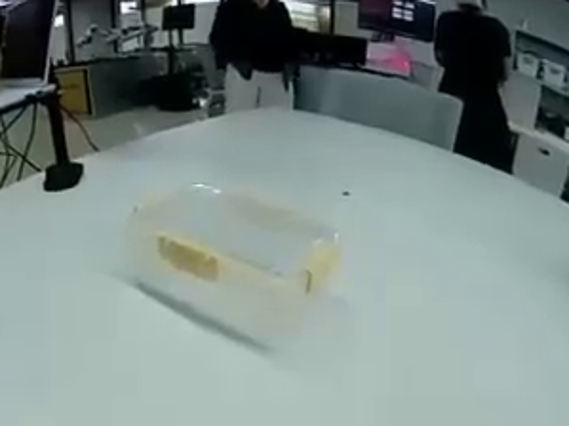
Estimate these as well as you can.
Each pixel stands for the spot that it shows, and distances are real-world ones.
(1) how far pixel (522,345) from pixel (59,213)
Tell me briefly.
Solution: Straight-line distance, pixel (522,345) to pixel (59,213): 0.604 meters.
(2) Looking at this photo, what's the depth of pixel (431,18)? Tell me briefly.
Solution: The camera's distance to pixel (431,18) comes out to 2.714 meters.
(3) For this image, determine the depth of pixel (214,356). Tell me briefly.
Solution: Pixel (214,356) appears at a camera distance of 0.296 meters.
